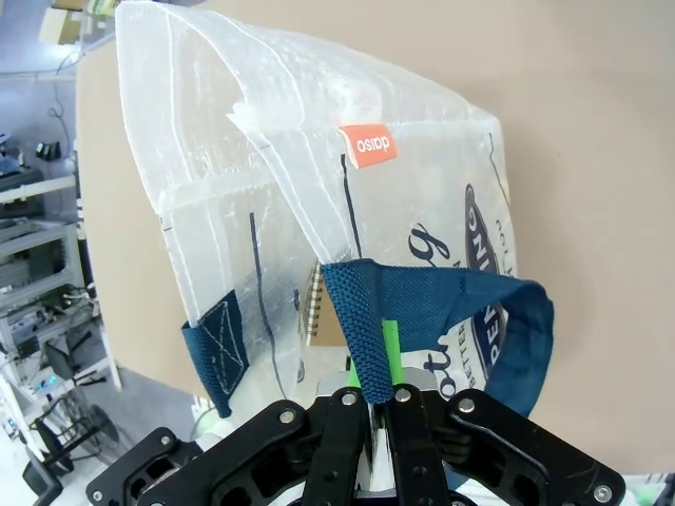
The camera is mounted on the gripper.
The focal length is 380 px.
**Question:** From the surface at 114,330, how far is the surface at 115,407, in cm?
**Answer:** Approx. 208.9 cm.

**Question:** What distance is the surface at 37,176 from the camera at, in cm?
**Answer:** Approx. 186.7 cm.

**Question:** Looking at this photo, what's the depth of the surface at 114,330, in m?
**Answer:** Approx. 0.636 m.

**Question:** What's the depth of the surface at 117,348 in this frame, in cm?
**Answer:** Approx. 65.2 cm.

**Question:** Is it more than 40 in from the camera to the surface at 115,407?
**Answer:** Yes.

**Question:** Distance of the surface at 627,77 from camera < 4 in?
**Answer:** No.

